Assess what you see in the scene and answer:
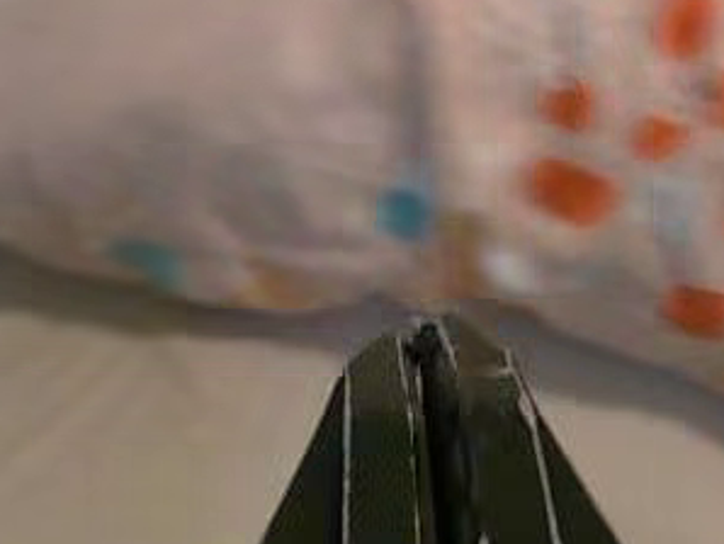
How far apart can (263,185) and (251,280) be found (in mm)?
51

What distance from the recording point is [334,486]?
0.267 feet

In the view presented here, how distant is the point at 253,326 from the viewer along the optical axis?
47.2 cm

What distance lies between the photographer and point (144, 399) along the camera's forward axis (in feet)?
1.52

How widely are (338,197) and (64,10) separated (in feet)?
0.48

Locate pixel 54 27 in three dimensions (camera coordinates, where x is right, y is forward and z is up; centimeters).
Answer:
(-13.2, 42.1, 10.5)

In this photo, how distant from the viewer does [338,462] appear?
8.3cm

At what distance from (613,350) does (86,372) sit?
246 millimetres

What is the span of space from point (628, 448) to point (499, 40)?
0.600 feet

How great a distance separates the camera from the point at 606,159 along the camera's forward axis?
1.213 feet

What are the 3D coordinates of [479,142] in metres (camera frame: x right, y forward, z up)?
(0.044, 0.374, 0.049)

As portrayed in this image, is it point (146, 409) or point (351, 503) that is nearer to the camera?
point (351, 503)

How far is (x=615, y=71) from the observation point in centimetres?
36.9

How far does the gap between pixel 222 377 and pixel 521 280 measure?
156 mm

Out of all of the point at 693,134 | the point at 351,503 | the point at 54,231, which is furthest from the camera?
the point at 54,231

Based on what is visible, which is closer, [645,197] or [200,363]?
[645,197]

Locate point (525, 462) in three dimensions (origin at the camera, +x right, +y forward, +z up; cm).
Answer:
(1.3, 7.9, -1.5)

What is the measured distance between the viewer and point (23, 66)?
422 millimetres

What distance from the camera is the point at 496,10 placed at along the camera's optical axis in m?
0.37

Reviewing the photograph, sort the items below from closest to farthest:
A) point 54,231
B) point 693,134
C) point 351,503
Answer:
point 351,503
point 693,134
point 54,231

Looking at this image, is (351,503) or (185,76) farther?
(185,76)

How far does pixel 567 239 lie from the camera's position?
0.38 meters

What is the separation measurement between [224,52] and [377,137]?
71 mm
